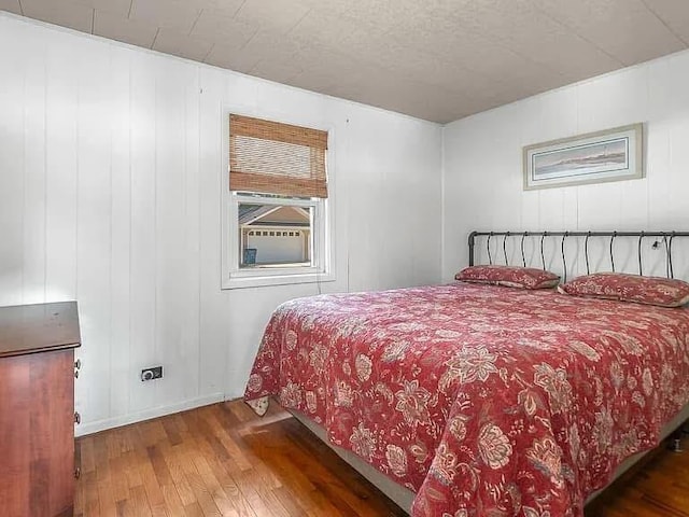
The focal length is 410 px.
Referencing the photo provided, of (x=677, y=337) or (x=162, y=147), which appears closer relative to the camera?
(x=677, y=337)

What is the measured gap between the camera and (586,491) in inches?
54.7

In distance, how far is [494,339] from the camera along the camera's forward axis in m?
1.50

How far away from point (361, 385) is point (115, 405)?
1727 millimetres

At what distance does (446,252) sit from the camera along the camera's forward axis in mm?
4242

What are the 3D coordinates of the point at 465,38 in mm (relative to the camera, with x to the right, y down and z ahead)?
(723, -1314, 2436)

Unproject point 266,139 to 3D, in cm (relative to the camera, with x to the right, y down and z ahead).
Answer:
(-59, -89, 306)

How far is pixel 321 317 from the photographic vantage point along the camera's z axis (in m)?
2.12

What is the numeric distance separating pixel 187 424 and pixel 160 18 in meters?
2.35

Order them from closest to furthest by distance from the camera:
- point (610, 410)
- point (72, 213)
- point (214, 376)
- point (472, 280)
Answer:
1. point (610, 410)
2. point (72, 213)
3. point (214, 376)
4. point (472, 280)

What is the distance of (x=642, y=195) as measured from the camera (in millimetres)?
2834

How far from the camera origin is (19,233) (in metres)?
2.21

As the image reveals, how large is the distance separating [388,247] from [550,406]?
267 centimetres

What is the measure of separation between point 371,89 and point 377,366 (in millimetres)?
2435

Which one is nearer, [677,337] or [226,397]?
[677,337]

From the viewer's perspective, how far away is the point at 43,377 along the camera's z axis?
1.45 m

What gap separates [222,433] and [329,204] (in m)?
1.90

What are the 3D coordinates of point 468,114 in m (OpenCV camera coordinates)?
(1.20, -1.38, 3.92)

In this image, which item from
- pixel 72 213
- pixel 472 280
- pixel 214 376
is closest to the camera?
pixel 72 213

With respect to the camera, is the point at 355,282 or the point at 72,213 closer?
the point at 72,213

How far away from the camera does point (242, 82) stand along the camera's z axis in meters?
2.96

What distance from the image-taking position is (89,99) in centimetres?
240

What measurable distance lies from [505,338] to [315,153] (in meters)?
2.31
